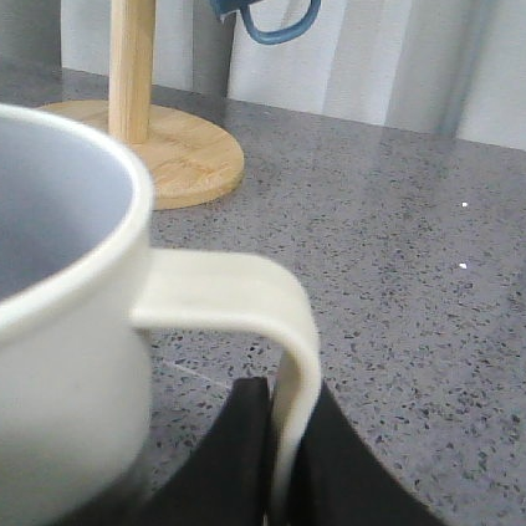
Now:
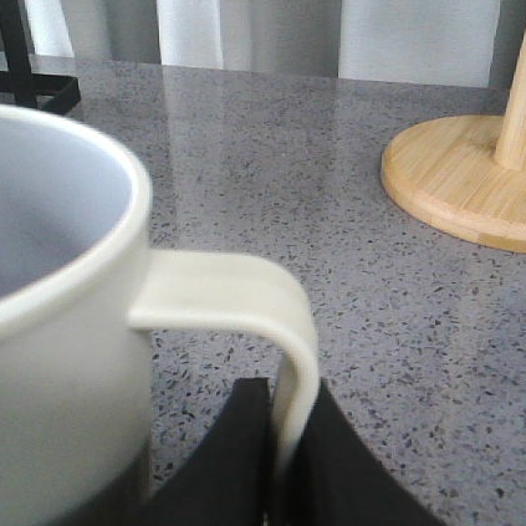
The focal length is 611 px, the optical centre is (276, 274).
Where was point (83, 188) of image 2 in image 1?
moved
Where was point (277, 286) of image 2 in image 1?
moved
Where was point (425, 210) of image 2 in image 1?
hidden
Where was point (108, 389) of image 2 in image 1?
moved
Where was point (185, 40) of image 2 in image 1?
out of view
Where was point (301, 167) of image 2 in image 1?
out of view
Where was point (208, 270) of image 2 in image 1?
moved
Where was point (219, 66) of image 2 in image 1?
out of view
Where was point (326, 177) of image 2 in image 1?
out of view
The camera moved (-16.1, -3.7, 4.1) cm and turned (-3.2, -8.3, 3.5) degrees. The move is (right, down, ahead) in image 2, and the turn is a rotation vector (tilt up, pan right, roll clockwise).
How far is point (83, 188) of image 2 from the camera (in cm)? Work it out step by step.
Match in image 1: it moved, so can't triangulate
Depth ≈ 9.9 cm
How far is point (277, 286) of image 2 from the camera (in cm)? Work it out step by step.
Match in image 1: it moved, so can't triangulate
Depth ≈ 8.7 cm
